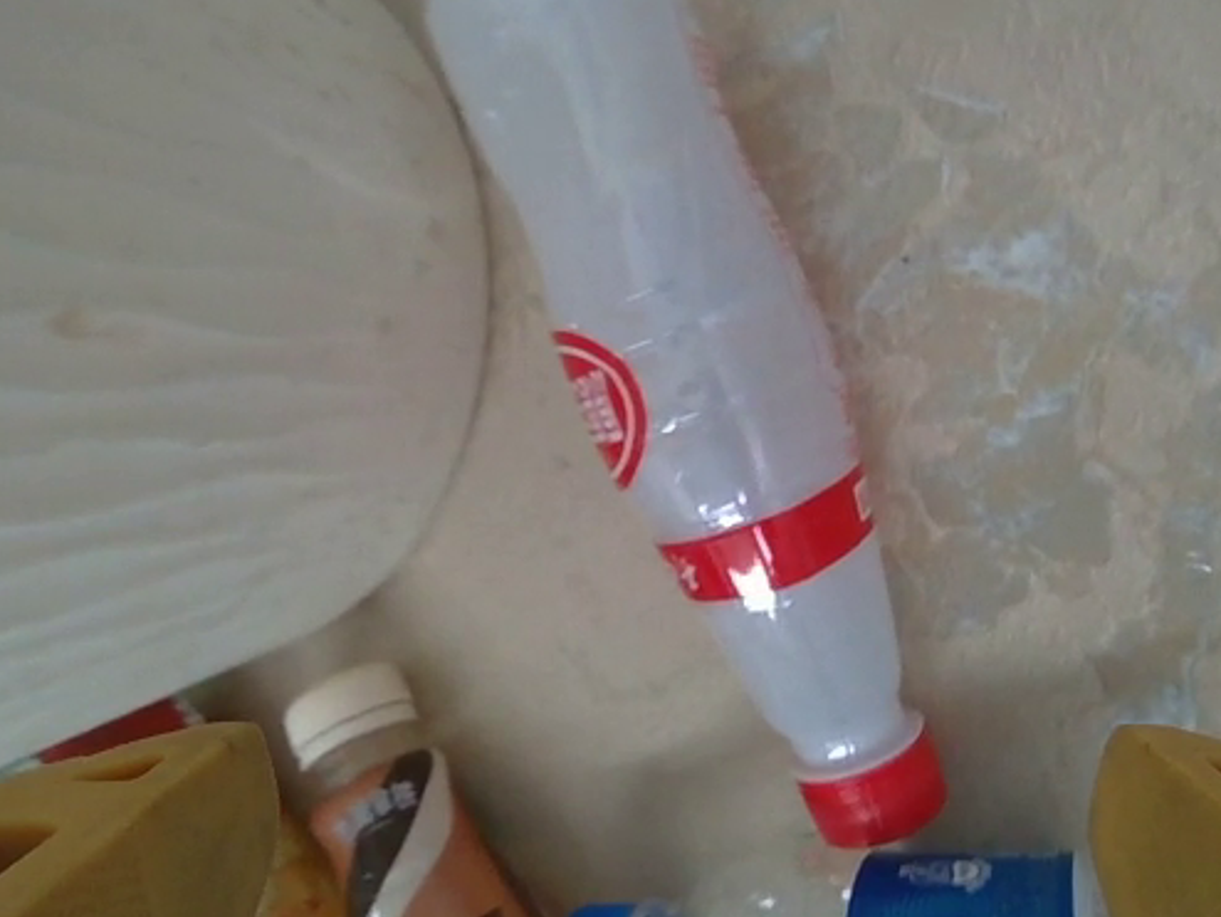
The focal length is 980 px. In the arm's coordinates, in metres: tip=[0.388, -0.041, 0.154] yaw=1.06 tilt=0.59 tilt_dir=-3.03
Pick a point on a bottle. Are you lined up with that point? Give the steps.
Bottle: pixel (690, 339)
Going straight down, the gripper lands at: (895, 584)
Error right in the picture ≈ -0.033 m
Error up in the picture ≈ 0.049 m
Picture right, in the arm's axes = (cos(yaw), sin(yaw)) = (cos(1.06), sin(1.06)) = (0.489, 0.872)
Picture up, in the arm's axes = (-sin(yaw), cos(yaw)) = (-0.872, 0.489)
Move = error right * picture right + error up * picture up = -0.033 * (0.489, 0.872) + 0.049 * (-0.872, 0.489) = (-0.059, -0.005) m
New position = tip + move = (0.388, -0.041) + (-0.059, -0.005) = (0.329, -0.046) m
Length of the move = sqrt((-0.059)^2 + (-0.005)^2) = 0.059 m
Lined up (within 0.02 m)? 0.059 >= 0.02, so no
